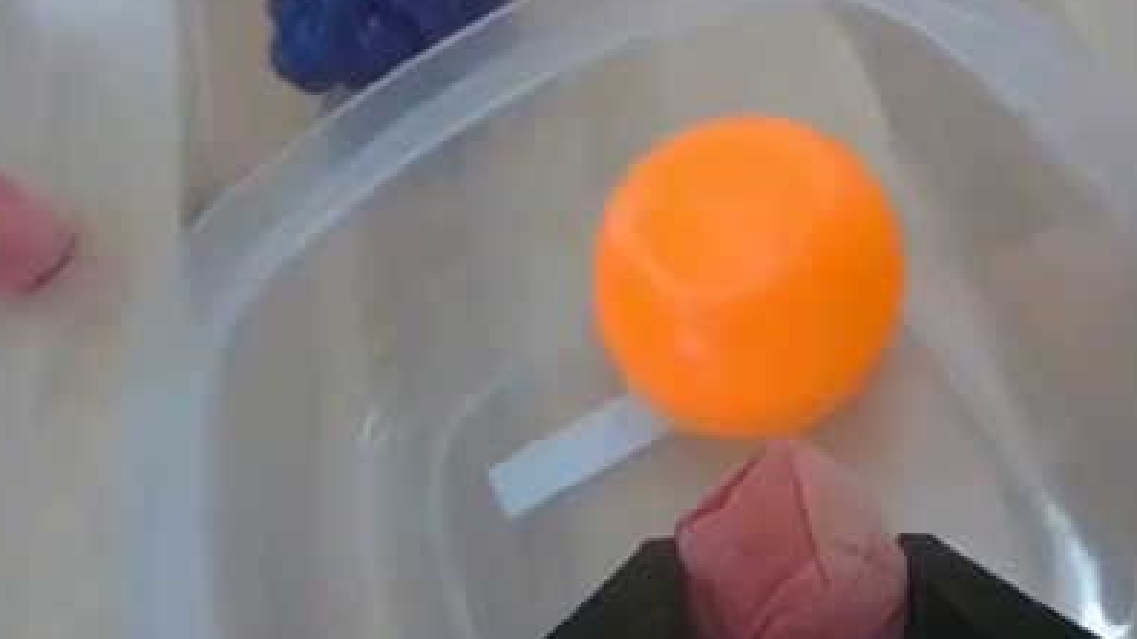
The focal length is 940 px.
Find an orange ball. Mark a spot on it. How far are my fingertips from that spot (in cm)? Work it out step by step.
Where the fingertips would meet: at (789, 570), depth ≈ 10.9 cm
Orange ball: at (744, 277), depth ≈ 13.9 cm
Forward = object depth - fingertip depth = 13.9 - 10.9 = 3.0 cm
Right of the fingertips ≈ -0.4 cm
Down from the fingertips ≈ -3.8 cm
Distance = √(forward² + right² + down²) = √(3.0² + (-0.4)² + (-3.8)²) = 4.9 cm
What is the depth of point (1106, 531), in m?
0.161
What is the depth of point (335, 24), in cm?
21.5
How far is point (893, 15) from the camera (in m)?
0.216
